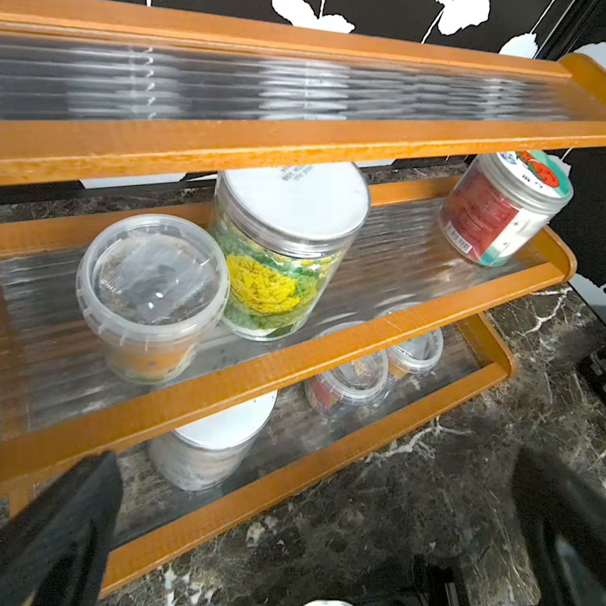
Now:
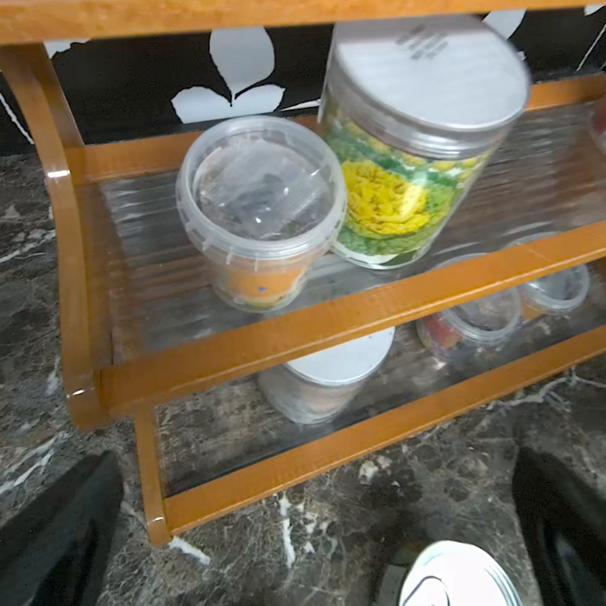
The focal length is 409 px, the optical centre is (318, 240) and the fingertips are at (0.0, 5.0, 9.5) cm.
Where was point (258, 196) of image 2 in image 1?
[152, 284]
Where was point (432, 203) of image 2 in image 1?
[300, 289]
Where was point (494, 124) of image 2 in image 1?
[342, 234]
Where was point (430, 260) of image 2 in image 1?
[309, 331]
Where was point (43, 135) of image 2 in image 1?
out of view
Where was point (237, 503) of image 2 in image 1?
[118, 581]
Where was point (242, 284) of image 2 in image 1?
[133, 361]
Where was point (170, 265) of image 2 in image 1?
[62, 340]
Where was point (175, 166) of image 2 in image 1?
[74, 247]
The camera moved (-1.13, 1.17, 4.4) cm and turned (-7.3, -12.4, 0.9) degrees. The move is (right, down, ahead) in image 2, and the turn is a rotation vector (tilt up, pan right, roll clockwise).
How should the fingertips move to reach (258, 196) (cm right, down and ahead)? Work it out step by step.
Same point in image 1: (152, 284)
Lens distortion: small, but non-square pixels can throw off triangulation
Depth by eye ≈ 16.4 cm
Right of the camera ≈ -2.4 cm
Down from the camera ≈ -1.6 cm
From the fingertips = (right, down, depth) - fingertips = (-2.4, -1.6, 16.4) - (0.0, 5.0, 9.5) = (-2.4, -6.6, 6.9) cm
Would closing now pinch that exact spot? no
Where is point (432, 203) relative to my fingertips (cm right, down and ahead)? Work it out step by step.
Same point in image 1: (300, 289)
Lens distortion: small
With the camera's turn undone = (300, 289) rotated by (7.3, 12.4, -0.9) degrees = (390, 236)
Disparity in x = 390 - 432 = -42 px
Pixels from centre = 390 - 318 = 72 px
Depth = (focal length * move right - pixels from centre * move ahead) / disparity = (409 * (-1.13) - 72 * 4.4) / (-42) = (-462.17 - 316.8) / (-42) = -778.97 / (-42) = 18.5 cm
Right of the camera = (x - centre x) * depth / focal length = (432 - 318) * 18.5 / 409 = 5.2 cm
Down from the camera = (y - centre y) * depth / focal length = (203 - 240) * 18.5 / 409 = -1.7 cm
From the fingertips = (right, down, depth) - fingertips = (5.2, -1.7, 18.5) - (0.0, 5.0, 9.5) = (5.2, -6.7, 9.0) cm
Would closing now pinch that exact spot? no
